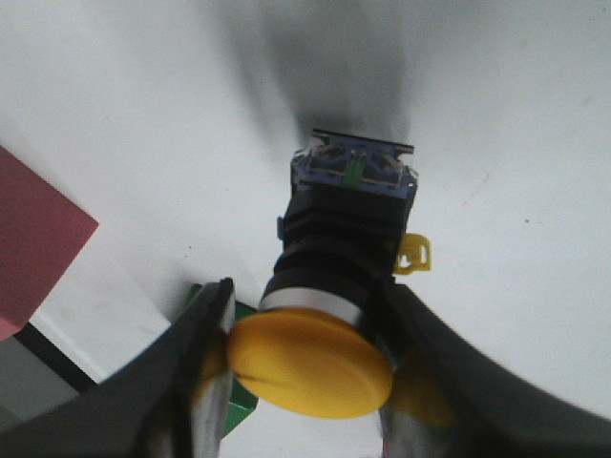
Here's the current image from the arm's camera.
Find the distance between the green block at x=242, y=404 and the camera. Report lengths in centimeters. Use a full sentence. The distance from the camera to the green block at x=242, y=404 comes out to 20.9 centimetres.
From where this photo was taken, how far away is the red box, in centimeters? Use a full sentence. The red box lies at roughly 19.4 centimetres from the camera.
